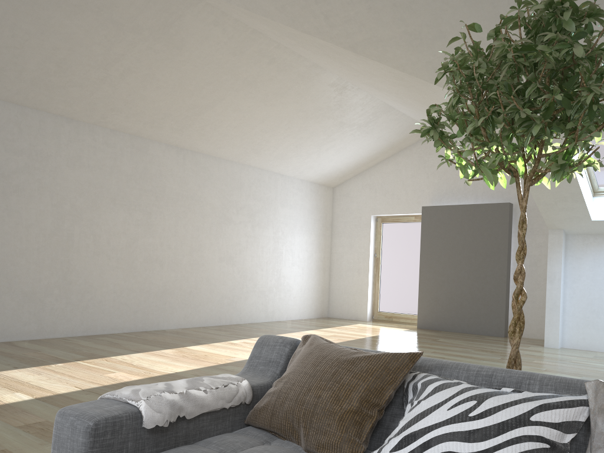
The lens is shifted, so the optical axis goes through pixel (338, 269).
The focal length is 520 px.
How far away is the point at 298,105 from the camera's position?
7.72m

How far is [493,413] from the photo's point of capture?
135 centimetres

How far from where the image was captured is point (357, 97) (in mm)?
7943

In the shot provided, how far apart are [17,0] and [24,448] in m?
4.20

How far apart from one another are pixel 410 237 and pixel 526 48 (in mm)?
8738

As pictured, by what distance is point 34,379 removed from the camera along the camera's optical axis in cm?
422

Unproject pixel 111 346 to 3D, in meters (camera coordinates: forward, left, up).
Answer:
(6.06, 2.62, -0.89)

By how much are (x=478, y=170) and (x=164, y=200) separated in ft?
21.9

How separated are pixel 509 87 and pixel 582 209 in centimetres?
584

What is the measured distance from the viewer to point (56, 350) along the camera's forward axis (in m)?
5.66

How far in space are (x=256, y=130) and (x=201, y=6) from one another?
272 centimetres

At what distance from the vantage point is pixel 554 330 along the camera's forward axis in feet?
24.8

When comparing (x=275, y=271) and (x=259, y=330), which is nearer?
(x=259, y=330)

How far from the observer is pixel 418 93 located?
627cm

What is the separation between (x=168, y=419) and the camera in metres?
1.55

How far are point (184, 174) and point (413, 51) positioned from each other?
173 inches

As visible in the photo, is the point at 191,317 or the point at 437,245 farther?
the point at 437,245

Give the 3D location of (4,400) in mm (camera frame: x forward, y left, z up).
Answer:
(3565, 2273, -887)

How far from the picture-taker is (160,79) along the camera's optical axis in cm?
635

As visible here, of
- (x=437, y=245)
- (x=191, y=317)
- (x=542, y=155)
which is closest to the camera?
(x=542, y=155)

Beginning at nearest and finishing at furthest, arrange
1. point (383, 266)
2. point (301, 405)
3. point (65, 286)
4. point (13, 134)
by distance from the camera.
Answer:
point (301, 405) < point (13, 134) < point (65, 286) < point (383, 266)

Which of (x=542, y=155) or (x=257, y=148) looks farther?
(x=257, y=148)

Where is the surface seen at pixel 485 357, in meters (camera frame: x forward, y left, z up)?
(6.37, -1.79, -1.07)
